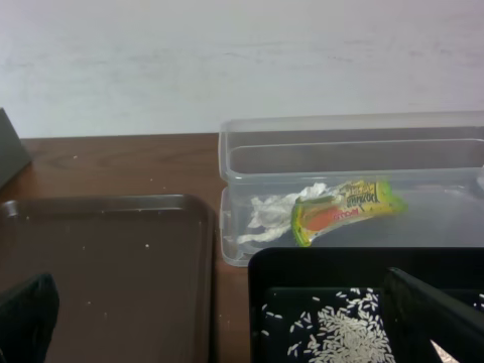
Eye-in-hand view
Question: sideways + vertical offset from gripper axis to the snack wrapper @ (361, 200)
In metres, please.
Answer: right: 0.142 metres / down: 0.076 metres

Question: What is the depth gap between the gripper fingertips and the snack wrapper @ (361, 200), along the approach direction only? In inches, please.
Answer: 8.1 inches

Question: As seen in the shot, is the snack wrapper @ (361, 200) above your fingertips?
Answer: yes

